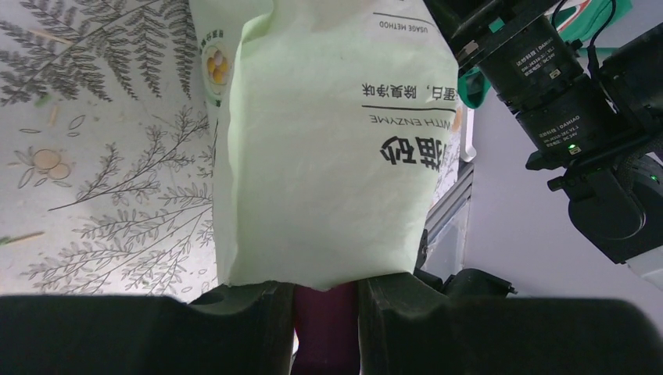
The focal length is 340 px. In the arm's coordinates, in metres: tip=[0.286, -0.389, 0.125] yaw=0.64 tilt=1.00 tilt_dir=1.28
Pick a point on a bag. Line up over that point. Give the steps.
Bag: at (344, 68)
Where the gripper would land: (191, 181)
Error right in the image ≈ -0.011 m, ignoring height (the point only appears right of the landing spot because of the viewpoint)
Error up in the image ≈ 0.068 m
Image right, in the arm's axes = (cos(yaw), sin(yaw)) = (cos(0.64), sin(0.64)) = (0.802, 0.597)
Image up, in the arm's axes = (-sin(yaw), cos(yaw)) = (-0.597, 0.802)
Move = error right × image right + error up × image up = -0.011 × (0.802, 0.597) + 0.068 × (-0.597, 0.802) = (-0.049, 0.048) m
Goal = tip + move = (0.286, -0.389) + (-0.049, 0.048) = (0.237, -0.341) m
Length of the move = √((-0.049)² + 0.048²) = 0.069 m
Lined up before the move (within 0.02 m)? 0.069 ≥ 0.02, so no
